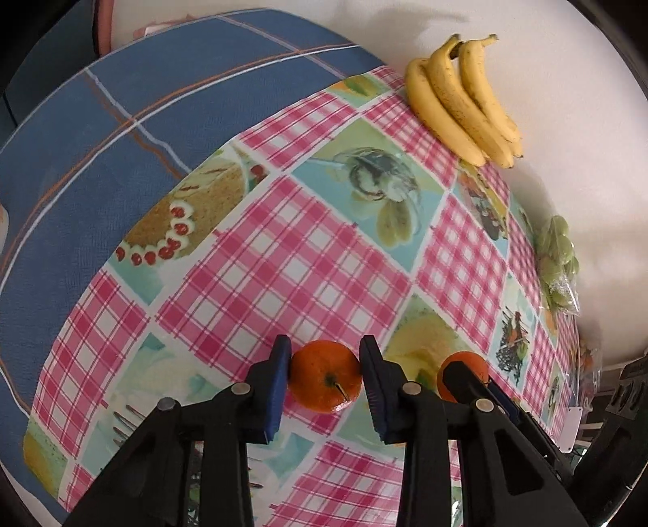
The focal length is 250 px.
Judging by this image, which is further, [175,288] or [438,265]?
[438,265]

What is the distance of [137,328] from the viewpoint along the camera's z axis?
10.7 cm

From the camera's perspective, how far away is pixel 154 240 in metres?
0.12

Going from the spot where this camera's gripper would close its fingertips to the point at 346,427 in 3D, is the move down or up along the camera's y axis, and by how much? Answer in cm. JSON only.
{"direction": "down", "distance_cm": 5.9}

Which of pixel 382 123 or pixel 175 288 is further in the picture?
pixel 382 123

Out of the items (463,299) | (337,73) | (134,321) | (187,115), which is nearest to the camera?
(134,321)

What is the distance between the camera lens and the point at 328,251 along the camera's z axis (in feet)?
0.53

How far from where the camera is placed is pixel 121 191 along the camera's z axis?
0.12 m

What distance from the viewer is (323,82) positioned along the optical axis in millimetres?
210

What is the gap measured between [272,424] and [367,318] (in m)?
0.11

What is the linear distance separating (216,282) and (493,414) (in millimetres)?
142

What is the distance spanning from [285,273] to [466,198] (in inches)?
9.15

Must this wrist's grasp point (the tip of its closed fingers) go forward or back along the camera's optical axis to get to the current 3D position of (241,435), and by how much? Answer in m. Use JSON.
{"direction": "back", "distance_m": 0.072}

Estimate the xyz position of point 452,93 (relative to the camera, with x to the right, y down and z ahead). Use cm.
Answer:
(16.1, -22.9, 21.2)

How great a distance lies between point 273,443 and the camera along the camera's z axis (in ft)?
0.39

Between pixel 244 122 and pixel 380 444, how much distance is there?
0.26 metres

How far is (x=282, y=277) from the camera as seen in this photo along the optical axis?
146 millimetres

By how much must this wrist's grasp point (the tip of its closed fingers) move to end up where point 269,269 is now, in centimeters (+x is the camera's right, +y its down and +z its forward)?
(-3.1, -4.0, 1.3)

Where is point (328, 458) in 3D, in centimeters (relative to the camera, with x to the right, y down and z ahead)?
(0.3, 11.3, 12.7)

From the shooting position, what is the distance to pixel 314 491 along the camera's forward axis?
11.7cm

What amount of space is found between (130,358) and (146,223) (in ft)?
0.26

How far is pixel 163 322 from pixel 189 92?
0.637 feet

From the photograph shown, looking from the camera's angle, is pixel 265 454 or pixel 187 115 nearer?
pixel 265 454

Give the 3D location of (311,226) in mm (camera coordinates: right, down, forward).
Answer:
(-7, -34, 160)

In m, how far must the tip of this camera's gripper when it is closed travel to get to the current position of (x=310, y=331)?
0.02

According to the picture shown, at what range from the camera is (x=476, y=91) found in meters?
0.20

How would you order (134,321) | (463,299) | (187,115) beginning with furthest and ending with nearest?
1. (463,299)
2. (187,115)
3. (134,321)
